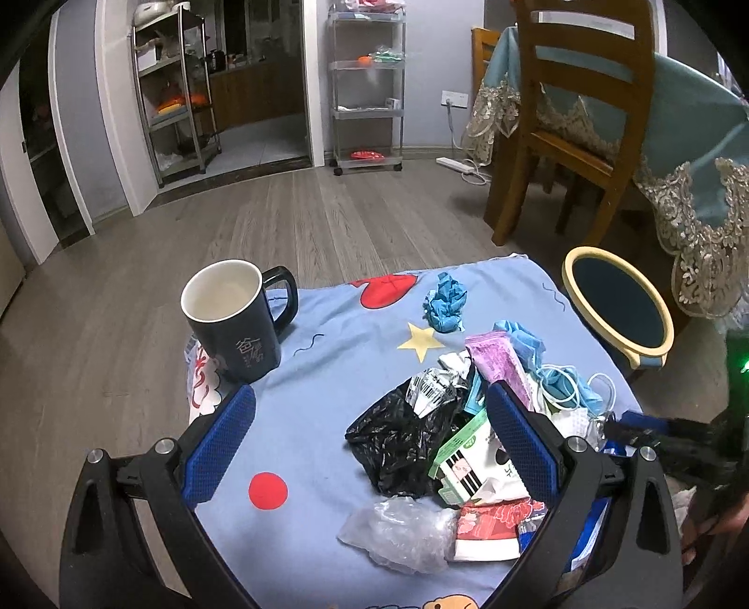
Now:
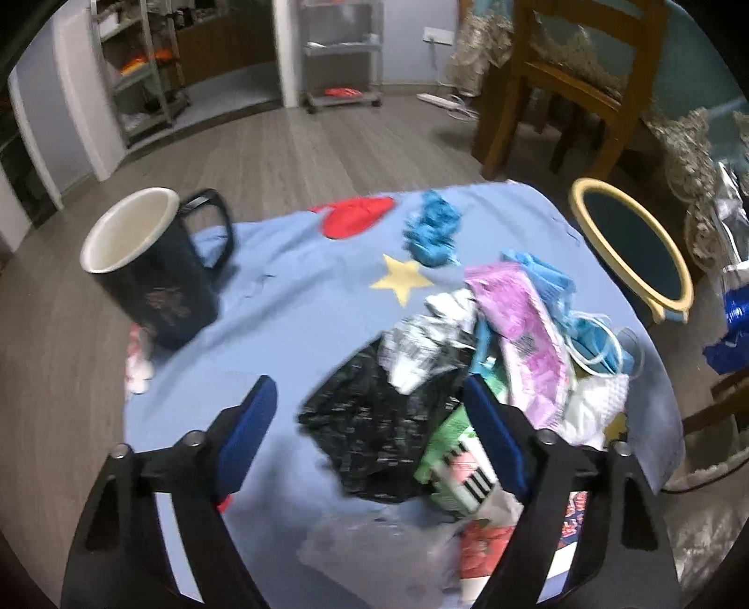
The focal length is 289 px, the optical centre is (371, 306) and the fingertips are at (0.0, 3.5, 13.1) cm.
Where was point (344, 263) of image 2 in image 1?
[378, 329]
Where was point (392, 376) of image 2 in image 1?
[413, 408]
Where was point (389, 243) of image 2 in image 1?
[412, 314]
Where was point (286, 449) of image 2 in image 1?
[334, 461]
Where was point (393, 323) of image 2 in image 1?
[415, 374]
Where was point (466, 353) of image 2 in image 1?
[462, 391]
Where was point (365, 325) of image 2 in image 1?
[394, 375]
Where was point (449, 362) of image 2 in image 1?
[452, 398]
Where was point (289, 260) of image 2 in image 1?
[335, 323]
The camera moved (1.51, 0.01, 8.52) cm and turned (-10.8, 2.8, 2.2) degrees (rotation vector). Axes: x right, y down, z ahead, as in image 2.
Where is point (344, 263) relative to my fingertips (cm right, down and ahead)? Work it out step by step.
In image 1: (378, 329)
Lens distortion: small
Without the rotation = (378, 329) rotated by (10.8, -2.8, -2.2) degrees = (364, 274)
Parallax in x = 364 − 344 = 20 px
Pixels from centre = 364 − 371 = -7 px
Depth = (focal length × move right − pixels from centre × move ahead) ÷ parallax = (289 × 1.51 − (-7) × 8.52) ÷ 20 = (436.39 − (-59.64)) ÷ 20 = 496.03 ÷ 20 = 24.8 cm
Right of the camera = (x − centre x) × depth ÷ focal length = (344 − 371) × 24.8 ÷ 289 = -2.3 cm
Down from the camera = (y − centre y) × depth ÷ focal length = (263 − 306) × 24.8 ÷ 289 = -3.7 cm
Offset = (right, down, depth) − fingertips = (-2.3, -3.7, 24.8) − (0.0, 3.5, 13.1) = (-2.3, -7.2, 11.7) cm
Between the fingers? no
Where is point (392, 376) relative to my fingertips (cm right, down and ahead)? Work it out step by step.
In image 1: (413, 408)
Lens distortion: too large to triangulate
Depth by eye ≈ 15.3 cm
Right of the camera = (x − centre x) × depth ÷ focal length = (392 − 371) × 15.3 ÷ 289 = 1.1 cm
Down from the camera = (y − centre y) × depth ÷ focal length = (376 − 306) × 15.3 ÷ 289 = 3.7 cm
Offset = (right, down, depth) − fingertips = (1.1, 3.7, 15.3) − (0.0, 3.5, 13.1) = (1.1, 0.2, 2.2) cm
Between the fingers? no
